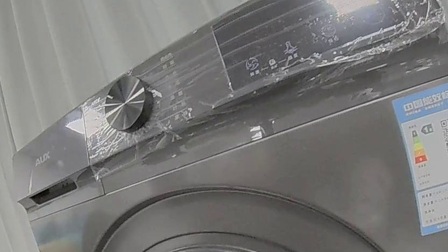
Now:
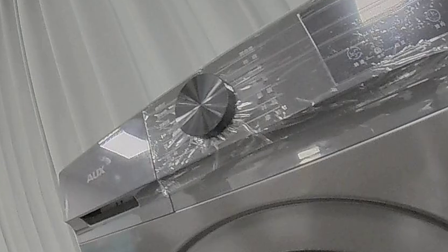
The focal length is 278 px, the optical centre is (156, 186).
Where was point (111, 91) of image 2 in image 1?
[71, 75]
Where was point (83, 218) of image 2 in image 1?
[32, 198]
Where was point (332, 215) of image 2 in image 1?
[231, 202]
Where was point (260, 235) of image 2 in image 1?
[173, 217]
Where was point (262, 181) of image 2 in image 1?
[173, 170]
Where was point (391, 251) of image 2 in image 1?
[282, 236]
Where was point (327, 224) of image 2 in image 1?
[226, 209]
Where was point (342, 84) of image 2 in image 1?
[238, 91]
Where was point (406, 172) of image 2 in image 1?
[293, 168]
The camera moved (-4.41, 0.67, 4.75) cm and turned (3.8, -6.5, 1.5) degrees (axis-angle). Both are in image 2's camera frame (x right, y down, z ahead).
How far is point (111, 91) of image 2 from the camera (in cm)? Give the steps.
Same point in image 1: (71, 75)
Lens distortion: too large to triangulate
Depth by eye ≈ 92.0 cm
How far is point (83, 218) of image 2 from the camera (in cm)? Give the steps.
Same point in image 1: (32, 198)
Lens distortion: too large to triangulate
Depth by eye ≈ 41.8 cm
